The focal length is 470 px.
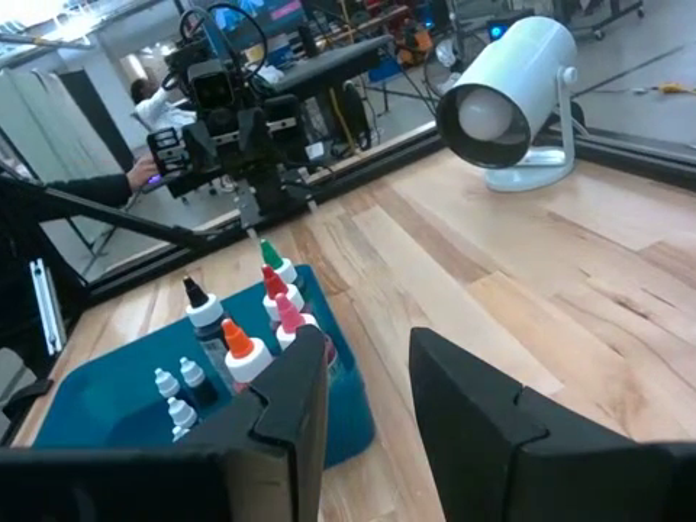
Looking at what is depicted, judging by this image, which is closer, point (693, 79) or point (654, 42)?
point (693, 79)

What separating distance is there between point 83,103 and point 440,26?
3.416m

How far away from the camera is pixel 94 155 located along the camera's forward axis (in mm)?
4495

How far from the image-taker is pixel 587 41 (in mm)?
4102

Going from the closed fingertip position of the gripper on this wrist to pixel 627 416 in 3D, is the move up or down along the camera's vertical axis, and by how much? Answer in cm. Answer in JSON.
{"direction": "down", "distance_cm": 7.1}

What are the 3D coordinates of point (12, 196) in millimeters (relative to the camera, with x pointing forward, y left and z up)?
(658, 490, 94)

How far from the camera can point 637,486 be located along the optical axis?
0.040 metres

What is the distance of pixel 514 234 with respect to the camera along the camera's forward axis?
48.9 centimetres

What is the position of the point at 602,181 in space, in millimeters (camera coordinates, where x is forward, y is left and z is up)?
(514, -270, 84)

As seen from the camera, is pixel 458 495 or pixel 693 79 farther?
pixel 693 79

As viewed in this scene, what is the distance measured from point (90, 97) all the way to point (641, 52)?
4.565 meters

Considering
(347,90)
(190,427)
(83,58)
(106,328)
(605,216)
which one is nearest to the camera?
(190,427)

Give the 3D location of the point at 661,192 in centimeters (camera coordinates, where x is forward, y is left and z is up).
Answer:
(46.0, -29.7, 6.5)

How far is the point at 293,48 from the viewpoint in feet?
5.495

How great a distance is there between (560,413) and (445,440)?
0.023 m

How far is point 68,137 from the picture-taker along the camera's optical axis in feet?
14.010

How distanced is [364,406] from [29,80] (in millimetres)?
4993

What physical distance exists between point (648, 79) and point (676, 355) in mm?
3522

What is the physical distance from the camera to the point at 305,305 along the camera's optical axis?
0.315 meters

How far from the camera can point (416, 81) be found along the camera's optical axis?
3946 millimetres

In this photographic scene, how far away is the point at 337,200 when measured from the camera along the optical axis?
755 mm

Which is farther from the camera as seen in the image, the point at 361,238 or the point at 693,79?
the point at 693,79

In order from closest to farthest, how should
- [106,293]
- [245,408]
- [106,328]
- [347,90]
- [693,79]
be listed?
[245,408], [106,328], [106,293], [347,90], [693,79]

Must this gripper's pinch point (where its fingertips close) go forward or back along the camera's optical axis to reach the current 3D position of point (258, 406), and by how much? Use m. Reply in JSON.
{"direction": "back", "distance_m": 0.042}

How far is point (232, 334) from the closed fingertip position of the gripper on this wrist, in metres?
0.200

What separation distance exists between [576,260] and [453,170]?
306 mm

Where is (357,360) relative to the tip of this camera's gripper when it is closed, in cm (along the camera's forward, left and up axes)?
(29.5, -0.3, -6.6)
